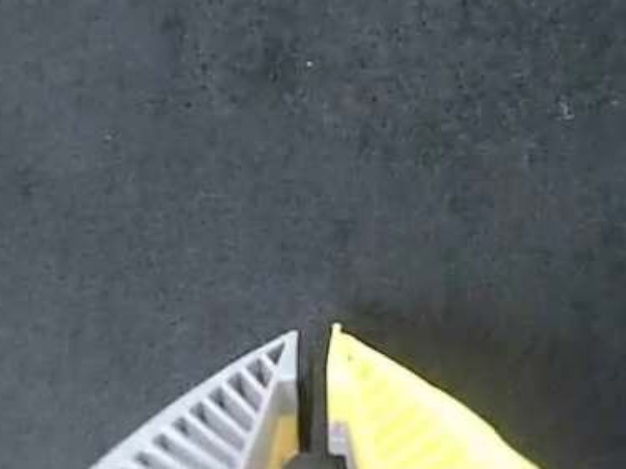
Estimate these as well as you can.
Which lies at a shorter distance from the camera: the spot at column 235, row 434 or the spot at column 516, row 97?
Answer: The spot at column 235, row 434.
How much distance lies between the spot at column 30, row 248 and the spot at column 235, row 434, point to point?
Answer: 64 millimetres.
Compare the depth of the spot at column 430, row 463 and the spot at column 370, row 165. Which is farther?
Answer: The spot at column 370, row 165.
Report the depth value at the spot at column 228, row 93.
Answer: 141 millimetres.
